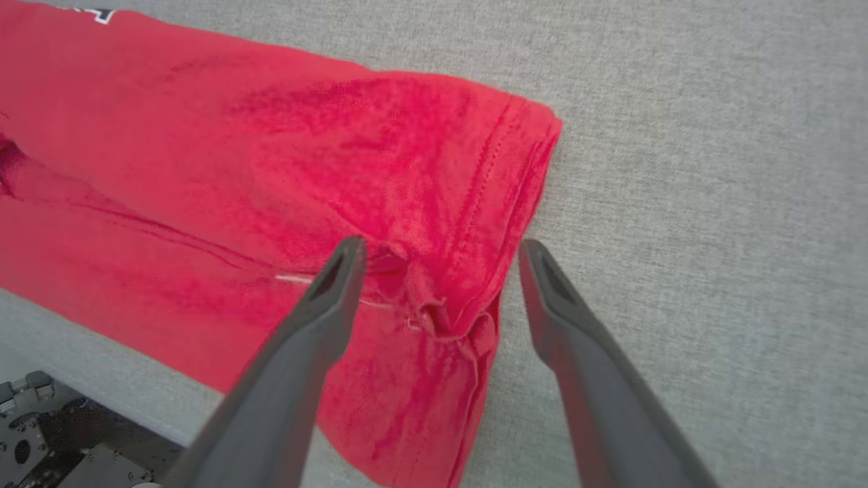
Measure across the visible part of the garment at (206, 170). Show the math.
True span ≈ 14.7 cm
Endpoints: (155, 358), (243, 40)
Span in pixels = √((243 - 155)² + (358 - 40)²) = 330 px
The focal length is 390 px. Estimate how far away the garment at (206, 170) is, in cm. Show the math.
Distance from the camera = focal length · true span / span in pixels = 390 · 14.7 / 330 = 17.4 cm
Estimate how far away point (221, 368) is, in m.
0.158
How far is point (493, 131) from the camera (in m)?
0.137
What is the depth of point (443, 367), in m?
0.141
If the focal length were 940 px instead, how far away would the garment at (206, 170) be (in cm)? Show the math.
Distance from the camera = focal length · true span / span in pixels = 940 · 14.7 / 330 = 41.9 cm
